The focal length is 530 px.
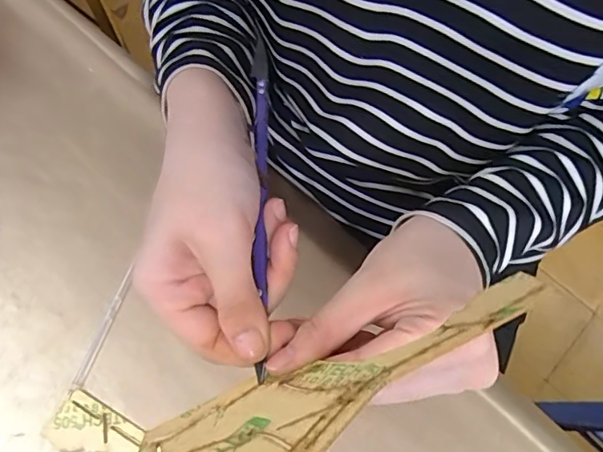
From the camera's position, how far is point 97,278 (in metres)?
0.371

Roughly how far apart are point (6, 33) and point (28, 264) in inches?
8.37

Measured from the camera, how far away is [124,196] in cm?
39.7

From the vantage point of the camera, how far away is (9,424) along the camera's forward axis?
32.5 cm

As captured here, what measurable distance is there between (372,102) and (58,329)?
25.2 centimetres

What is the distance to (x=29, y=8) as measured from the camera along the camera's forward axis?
46.2 centimetres

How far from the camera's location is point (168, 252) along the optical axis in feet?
0.736

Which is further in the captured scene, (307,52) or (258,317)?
(307,52)

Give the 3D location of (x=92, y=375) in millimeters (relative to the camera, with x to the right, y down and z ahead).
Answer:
(-135, 97, 342)

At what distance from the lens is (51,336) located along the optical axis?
13.85 inches

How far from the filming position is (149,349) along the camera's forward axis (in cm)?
35.2

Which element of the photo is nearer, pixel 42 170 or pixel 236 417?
pixel 236 417

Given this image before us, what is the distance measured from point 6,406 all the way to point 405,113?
0.304 meters

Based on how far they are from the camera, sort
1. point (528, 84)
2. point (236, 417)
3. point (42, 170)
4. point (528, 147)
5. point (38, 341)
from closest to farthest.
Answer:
point (236, 417), point (528, 84), point (528, 147), point (38, 341), point (42, 170)

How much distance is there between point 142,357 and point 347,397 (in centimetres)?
21.2

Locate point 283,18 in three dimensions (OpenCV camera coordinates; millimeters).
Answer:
(-10, -119, 306)

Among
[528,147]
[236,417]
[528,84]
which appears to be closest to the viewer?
[236,417]

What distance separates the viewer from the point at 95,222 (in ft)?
1.272

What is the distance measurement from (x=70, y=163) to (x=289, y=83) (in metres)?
0.186

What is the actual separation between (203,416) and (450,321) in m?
0.110

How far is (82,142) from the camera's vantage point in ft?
1.363

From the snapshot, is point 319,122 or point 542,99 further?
point 319,122

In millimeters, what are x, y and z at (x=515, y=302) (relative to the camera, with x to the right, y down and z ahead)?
(73, 26, 183)
